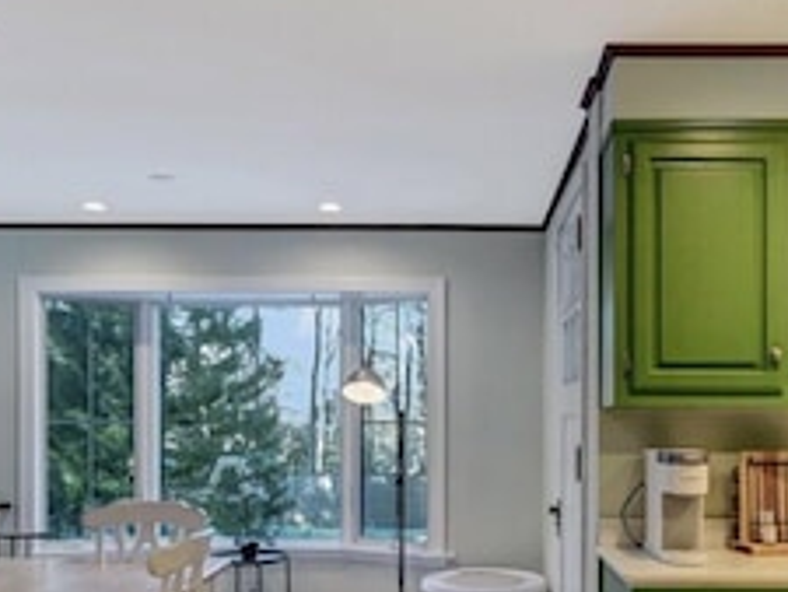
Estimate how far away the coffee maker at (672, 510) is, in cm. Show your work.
Edges: (676, 447), (676, 559)
Real size ≈ 33.7 cm
Size in pixels = 559 - 447 = 112 px
Focal length ≈ 990 px
Distance from the camera = focal length · real size / size in pixels = 990 · 33.7 / 112 = 297.9 cm
